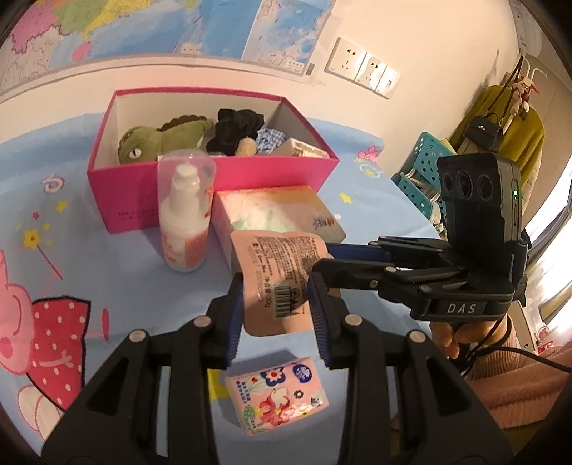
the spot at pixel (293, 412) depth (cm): 12.6
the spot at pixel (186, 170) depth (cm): 13.7
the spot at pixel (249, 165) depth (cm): 21.2
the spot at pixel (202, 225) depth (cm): 16.8
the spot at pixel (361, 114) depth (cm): 50.6
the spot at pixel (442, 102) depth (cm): 57.9
